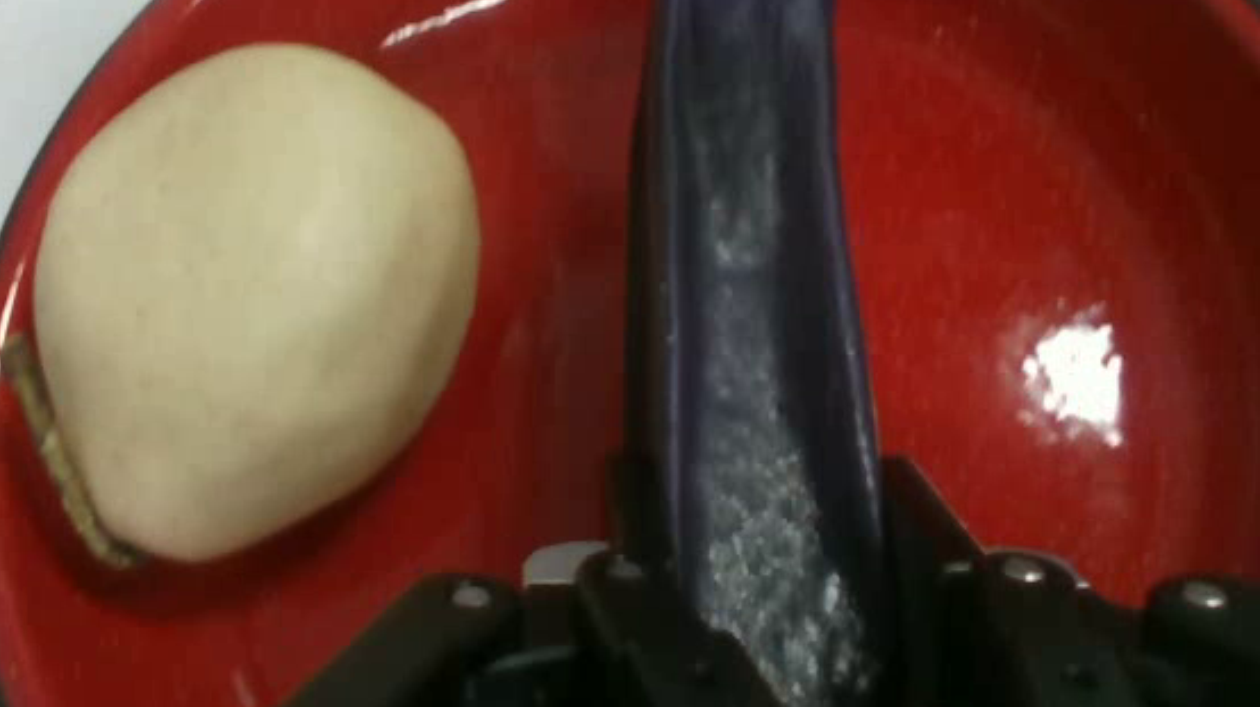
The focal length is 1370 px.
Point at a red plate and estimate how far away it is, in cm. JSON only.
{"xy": [1079, 123], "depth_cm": 26.2}
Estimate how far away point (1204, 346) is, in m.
0.24
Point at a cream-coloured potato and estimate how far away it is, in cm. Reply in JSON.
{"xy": [255, 330], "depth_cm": 21.1}
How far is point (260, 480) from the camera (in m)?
0.22
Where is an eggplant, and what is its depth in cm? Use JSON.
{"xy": [756, 308], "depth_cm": 18.6}
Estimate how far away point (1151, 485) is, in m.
0.24
